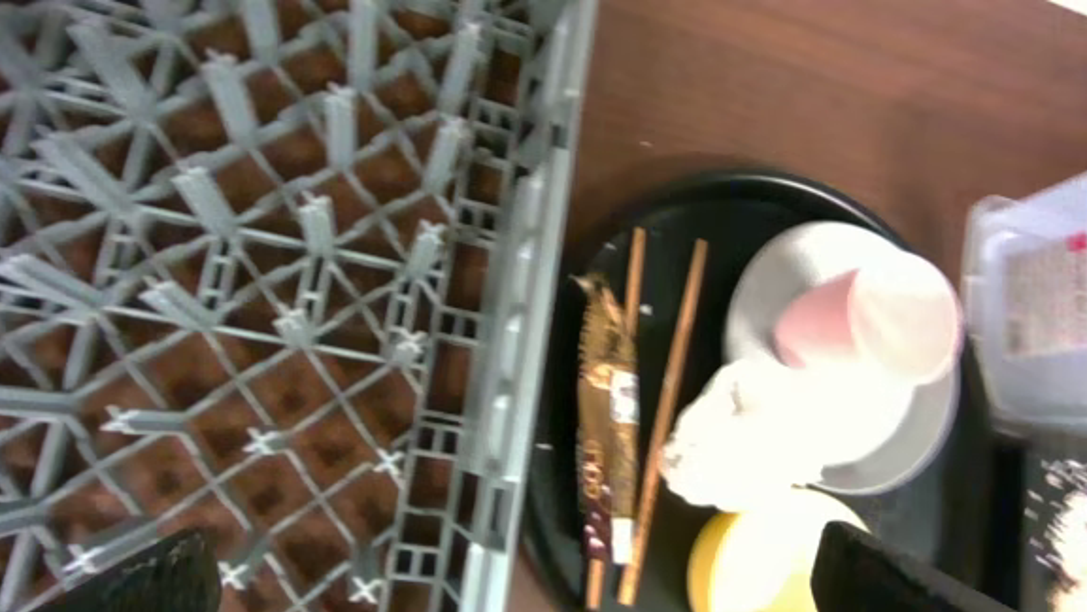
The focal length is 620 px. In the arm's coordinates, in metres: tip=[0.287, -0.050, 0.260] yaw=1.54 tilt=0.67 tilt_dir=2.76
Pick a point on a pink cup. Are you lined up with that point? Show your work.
Pink cup: at (878, 320)
Going straight down, the gripper lands at: (395, 476)
Gap right in the image ≈ 0.261 m
Gap up in the image ≈ 0.089 m
Image right, in the arm's axes = (cos(yaw), sin(yaw)) = (cos(1.54), sin(1.54)) = (0.031, 1.000)
Image up, in the arm's axes = (-sin(yaw), cos(yaw)) = (-1.000, 0.031)
Move = gap right × image right + gap up × image up = 0.261 × (0.031, 1.000) + 0.089 × (-1.000, 0.031) = (-0.081, 0.264) m
Target = tip + move = (0.287, -0.050) + (-0.081, 0.264) = (0.206, 0.214) m
Length of the move = √((-0.081)² + 0.264²) = 0.276 m
Lined up (within 0.02 m)? 0.276 ≥ 0.02, so no
